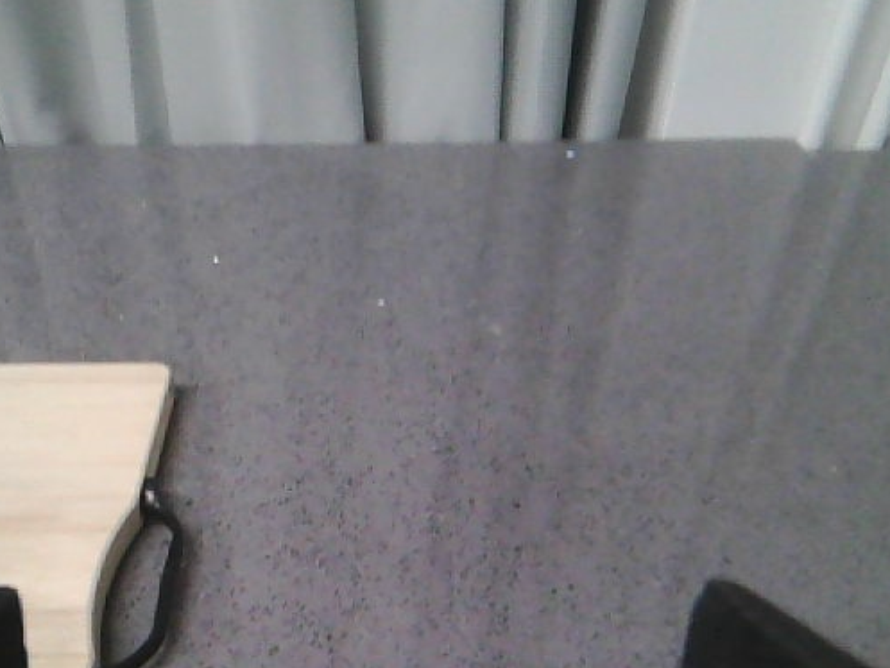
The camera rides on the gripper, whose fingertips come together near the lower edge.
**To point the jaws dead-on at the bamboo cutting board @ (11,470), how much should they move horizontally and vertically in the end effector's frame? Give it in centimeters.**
left 15.4 centimeters, down 9.0 centimeters

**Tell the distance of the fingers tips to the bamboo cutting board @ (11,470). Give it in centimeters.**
approximately 31.1 centimeters

